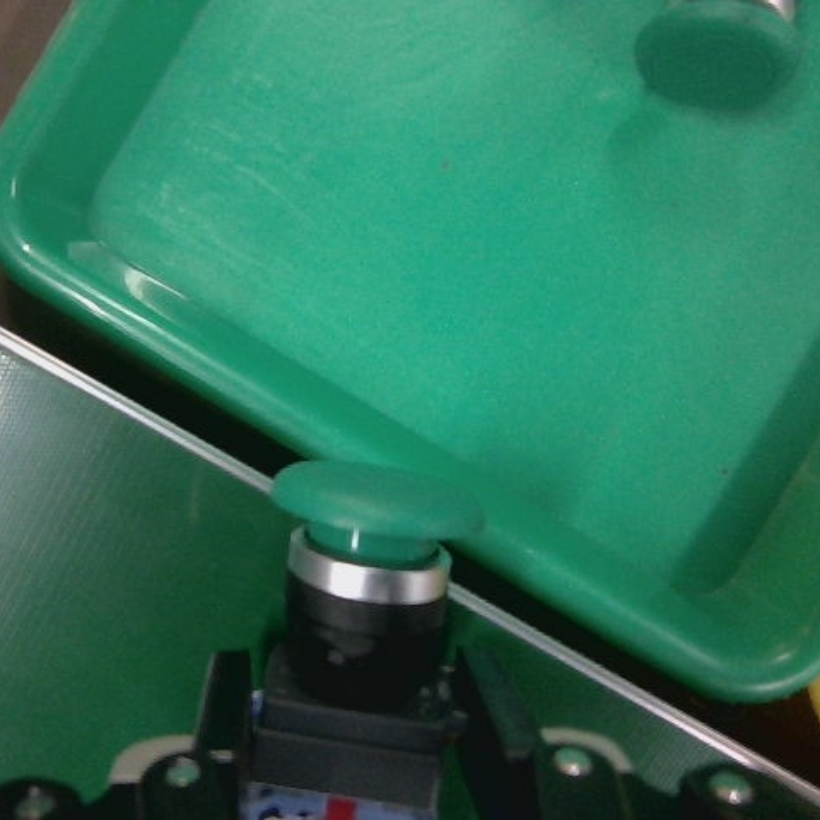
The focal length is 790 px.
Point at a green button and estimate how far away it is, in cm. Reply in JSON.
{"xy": [380, 516], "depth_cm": 13.5}
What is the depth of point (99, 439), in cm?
16.1
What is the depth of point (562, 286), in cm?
22.2
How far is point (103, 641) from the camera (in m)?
0.161
